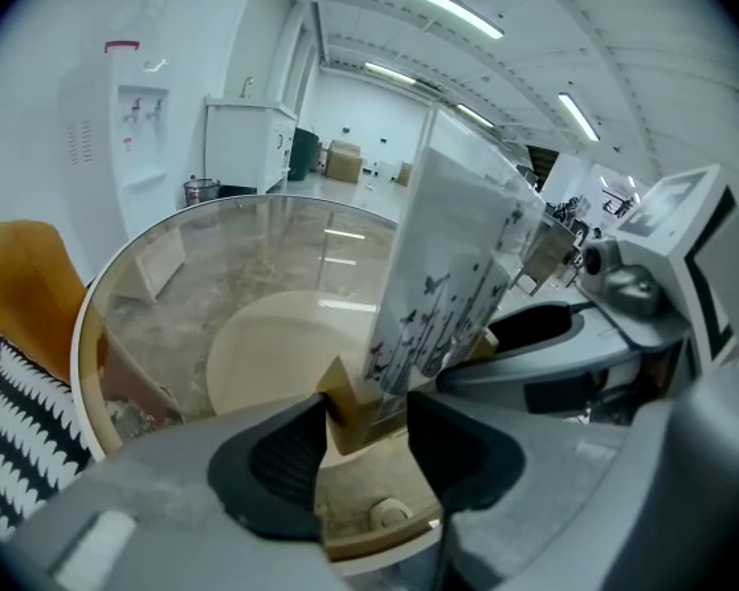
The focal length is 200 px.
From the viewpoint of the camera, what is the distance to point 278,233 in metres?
0.452

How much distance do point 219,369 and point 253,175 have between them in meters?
1.380

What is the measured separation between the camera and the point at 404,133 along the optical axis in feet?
13.478

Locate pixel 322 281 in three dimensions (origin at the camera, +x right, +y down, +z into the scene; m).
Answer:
(-0.134, -0.040, 0.561)

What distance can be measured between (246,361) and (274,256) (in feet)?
0.850

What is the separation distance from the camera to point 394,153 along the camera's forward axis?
4.421 metres

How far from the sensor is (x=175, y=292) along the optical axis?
0.259 m

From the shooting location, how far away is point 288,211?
1.445ft

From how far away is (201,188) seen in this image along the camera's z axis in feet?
2.884

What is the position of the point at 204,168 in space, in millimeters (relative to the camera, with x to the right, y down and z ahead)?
(-1165, -899, 1019)

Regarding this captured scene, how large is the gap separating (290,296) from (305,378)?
234 mm

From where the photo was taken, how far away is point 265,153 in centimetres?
106.7

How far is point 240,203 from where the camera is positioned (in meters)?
0.361

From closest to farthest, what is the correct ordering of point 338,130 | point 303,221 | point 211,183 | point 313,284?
point 303,221
point 313,284
point 211,183
point 338,130

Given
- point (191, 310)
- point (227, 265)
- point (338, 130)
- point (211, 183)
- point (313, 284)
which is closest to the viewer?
point (191, 310)

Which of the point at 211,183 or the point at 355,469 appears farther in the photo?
the point at 211,183

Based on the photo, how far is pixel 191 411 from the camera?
344mm

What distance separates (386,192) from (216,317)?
11.350 ft

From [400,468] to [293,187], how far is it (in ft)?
8.316

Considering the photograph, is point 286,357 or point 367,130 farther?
point 367,130

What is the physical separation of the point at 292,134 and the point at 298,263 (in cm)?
191.3

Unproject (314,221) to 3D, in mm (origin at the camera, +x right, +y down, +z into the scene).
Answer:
(-140, -188, 481)
